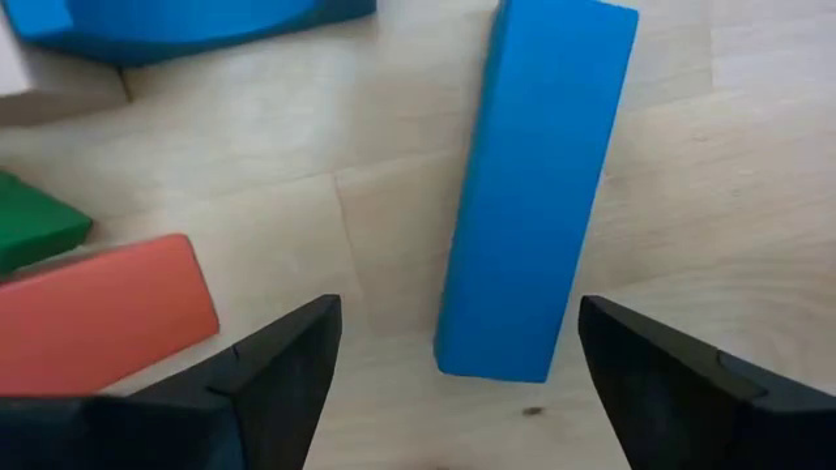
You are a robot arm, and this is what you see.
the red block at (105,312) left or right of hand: left
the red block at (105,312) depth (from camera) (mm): 98
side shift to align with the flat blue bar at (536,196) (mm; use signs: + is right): +16
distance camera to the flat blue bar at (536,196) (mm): 99
